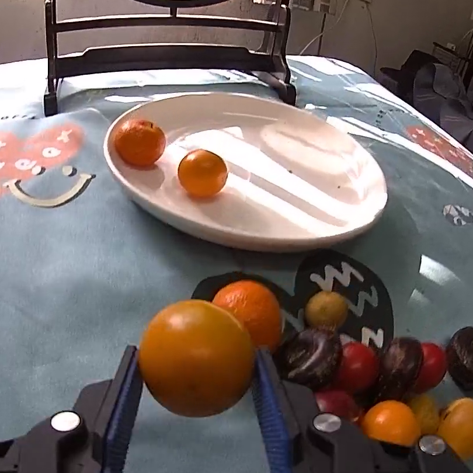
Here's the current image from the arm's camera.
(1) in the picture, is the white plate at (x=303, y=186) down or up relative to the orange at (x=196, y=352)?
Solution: up
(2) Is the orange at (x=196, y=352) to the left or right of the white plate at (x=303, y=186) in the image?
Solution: left
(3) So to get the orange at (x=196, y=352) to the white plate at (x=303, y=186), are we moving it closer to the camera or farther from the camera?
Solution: farther
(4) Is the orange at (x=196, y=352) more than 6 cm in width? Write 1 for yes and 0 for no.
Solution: 0
